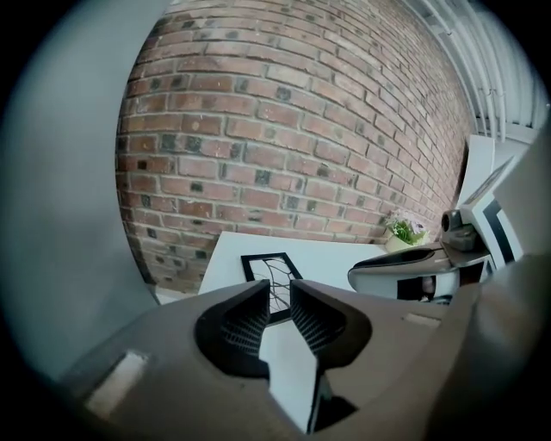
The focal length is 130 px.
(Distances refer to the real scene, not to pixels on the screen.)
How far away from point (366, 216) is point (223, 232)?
0.520 m

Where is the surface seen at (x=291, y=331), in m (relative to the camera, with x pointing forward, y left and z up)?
(0.156, -0.021, -0.167)

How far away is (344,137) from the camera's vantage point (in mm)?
322

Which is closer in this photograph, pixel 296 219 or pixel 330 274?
pixel 330 274

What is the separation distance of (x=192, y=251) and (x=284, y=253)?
32.4cm

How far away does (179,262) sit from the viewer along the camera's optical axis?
405 millimetres

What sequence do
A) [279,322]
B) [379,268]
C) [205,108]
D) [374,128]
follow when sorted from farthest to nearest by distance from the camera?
[374,128] → [205,108] → [279,322] → [379,268]

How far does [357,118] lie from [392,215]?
42.1 centimetres

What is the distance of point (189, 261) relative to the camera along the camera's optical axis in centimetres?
41.1

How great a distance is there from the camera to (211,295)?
0.071 metres

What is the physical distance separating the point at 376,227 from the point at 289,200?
0.434 meters

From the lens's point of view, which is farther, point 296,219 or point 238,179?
point 296,219

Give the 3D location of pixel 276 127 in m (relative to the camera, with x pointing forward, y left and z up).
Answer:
(0.289, 0.001, 0.230)

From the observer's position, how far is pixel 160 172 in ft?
0.912

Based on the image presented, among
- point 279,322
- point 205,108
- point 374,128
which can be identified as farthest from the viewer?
point 374,128

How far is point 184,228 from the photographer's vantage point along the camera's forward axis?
14.11 inches

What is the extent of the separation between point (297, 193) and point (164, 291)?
714 mm

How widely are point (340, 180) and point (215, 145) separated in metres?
0.370

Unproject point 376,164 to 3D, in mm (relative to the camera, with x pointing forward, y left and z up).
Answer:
(374, -349, 188)

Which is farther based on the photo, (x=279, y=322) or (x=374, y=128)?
(x=374, y=128)

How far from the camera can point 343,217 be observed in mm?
440

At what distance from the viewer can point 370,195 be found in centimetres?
42.1

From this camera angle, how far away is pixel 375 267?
0.341 feet
